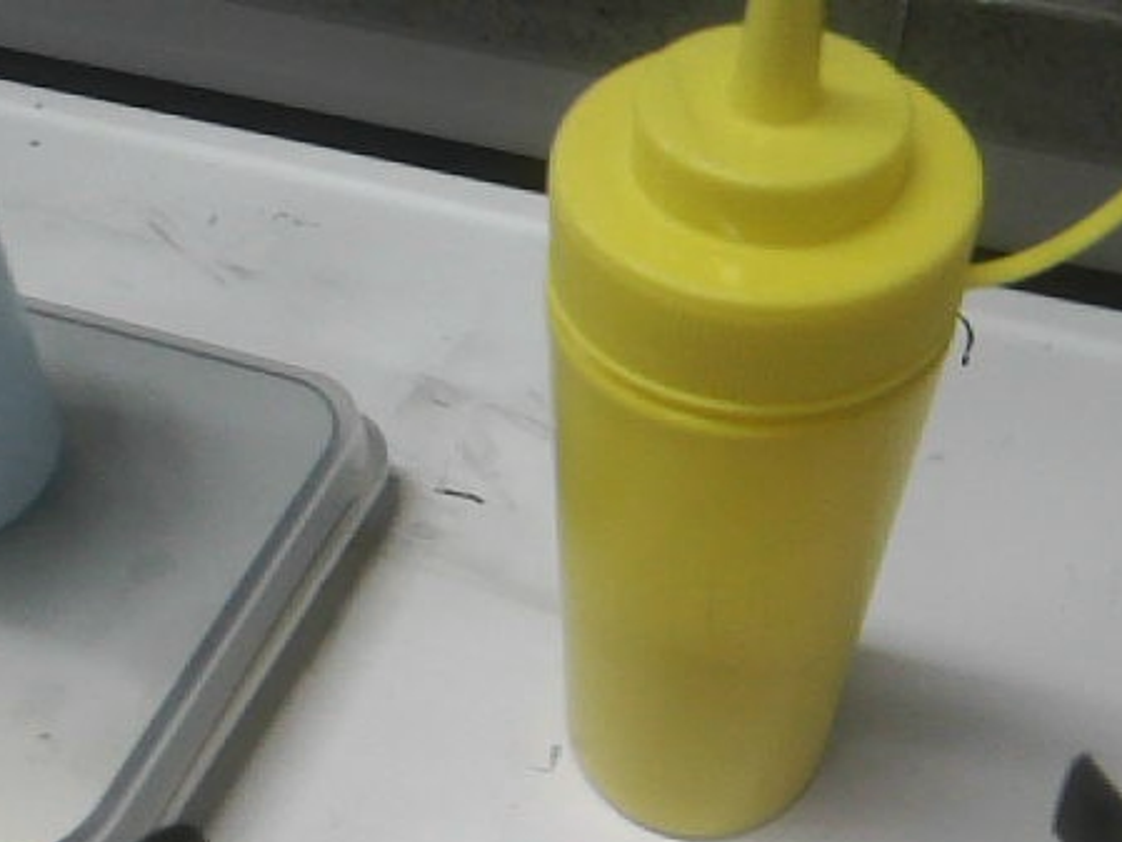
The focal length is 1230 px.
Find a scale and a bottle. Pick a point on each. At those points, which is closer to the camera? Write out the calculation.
Scale: pixel (38, 685), depth ≈ 26.6 cm
Bottle: pixel (765, 198), depth ≈ 15.5 cm
Compare the depths: 15.5 < 26.6
Closer to the camera: bottle
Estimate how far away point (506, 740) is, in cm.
30.0
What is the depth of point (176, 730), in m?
0.261
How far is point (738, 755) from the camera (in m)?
0.252
